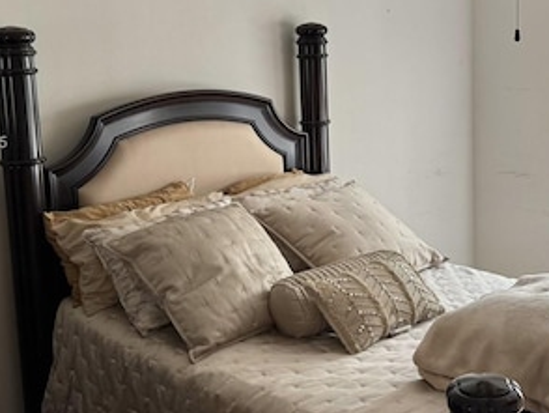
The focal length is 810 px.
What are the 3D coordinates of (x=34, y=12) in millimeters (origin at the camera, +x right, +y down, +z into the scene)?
(-866, -709, 3026)

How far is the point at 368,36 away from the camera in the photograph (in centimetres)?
410

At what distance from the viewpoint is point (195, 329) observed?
2610mm

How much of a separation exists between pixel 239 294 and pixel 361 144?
168cm

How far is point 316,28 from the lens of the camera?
3.70 metres

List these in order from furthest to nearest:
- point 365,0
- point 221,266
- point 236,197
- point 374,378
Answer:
1. point 365,0
2. point 236,197
3. point 221,266
4. point 374,378

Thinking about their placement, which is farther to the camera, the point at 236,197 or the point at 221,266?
the point at 236,197

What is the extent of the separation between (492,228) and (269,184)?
193cm

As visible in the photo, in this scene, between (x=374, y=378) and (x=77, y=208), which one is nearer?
(x=374, y=378)

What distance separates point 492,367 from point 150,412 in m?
1.15

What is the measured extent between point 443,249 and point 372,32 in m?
1.39

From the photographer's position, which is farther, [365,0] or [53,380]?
[365,0]

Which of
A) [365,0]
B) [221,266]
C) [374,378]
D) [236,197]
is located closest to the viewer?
[374,378]

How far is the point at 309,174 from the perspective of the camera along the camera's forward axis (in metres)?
3.76

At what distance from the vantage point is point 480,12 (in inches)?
180

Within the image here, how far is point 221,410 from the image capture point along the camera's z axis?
238 cm

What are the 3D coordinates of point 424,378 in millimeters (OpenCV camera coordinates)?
(412, 468, 2229)

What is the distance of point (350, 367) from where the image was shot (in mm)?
2412

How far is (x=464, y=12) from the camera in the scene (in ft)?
15.0

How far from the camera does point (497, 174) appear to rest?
4705mm

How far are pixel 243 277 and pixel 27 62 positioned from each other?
3.43ft

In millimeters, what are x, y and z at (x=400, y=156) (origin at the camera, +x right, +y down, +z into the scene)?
(686, -274, 4372)

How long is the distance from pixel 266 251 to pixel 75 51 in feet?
3.52
